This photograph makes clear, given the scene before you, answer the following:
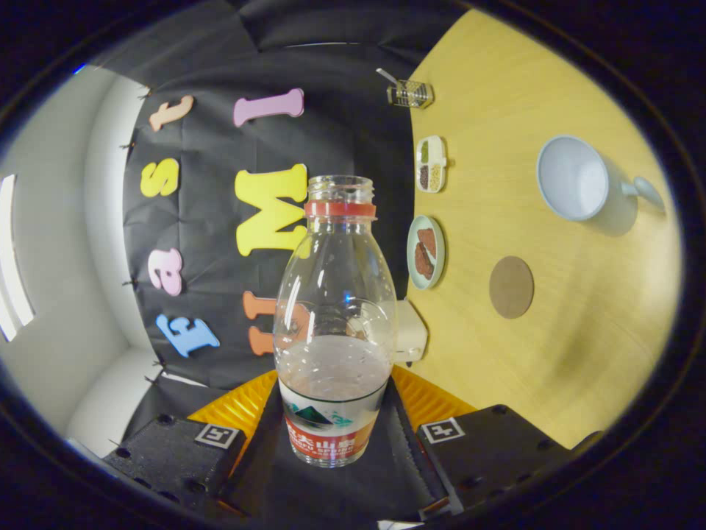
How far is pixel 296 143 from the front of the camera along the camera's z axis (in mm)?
728

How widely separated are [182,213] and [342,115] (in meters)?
0.770

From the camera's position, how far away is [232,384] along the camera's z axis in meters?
0.930

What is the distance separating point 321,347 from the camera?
92 millimetres

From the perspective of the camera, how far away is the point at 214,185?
0.741 meters

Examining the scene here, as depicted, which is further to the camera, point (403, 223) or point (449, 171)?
point (403, 223)

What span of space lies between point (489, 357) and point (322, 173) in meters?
0.781

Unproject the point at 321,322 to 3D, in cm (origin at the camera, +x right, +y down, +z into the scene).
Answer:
(-1.3, 2.7, 9.2)

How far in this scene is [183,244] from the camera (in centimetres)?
77.9

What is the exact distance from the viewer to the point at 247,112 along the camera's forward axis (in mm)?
658

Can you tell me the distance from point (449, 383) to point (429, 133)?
72.4cm

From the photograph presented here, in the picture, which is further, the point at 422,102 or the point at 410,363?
the point at 410,363

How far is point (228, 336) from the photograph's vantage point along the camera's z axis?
2.902 ft

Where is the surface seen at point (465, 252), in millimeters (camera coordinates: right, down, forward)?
(229, -28, 441)

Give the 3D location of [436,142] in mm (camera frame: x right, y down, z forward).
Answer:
(218, -348, 489)

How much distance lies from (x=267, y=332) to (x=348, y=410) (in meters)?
0.904

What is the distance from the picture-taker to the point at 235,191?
29.83 inches

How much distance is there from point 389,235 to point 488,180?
51.6cm

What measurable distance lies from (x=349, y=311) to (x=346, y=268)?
2.0 cm

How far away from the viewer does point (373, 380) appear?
0.096 metres

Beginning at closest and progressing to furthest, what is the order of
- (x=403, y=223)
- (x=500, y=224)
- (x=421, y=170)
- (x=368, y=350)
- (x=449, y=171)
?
1. (x=368, y=350)
2. (x=500, y=224)
3. (x=449, y=171)
4. (x=421, y=170)
5. (x=403, y=223)

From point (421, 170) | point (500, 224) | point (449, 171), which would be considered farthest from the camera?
point (421, 170)

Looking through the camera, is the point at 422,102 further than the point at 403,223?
No
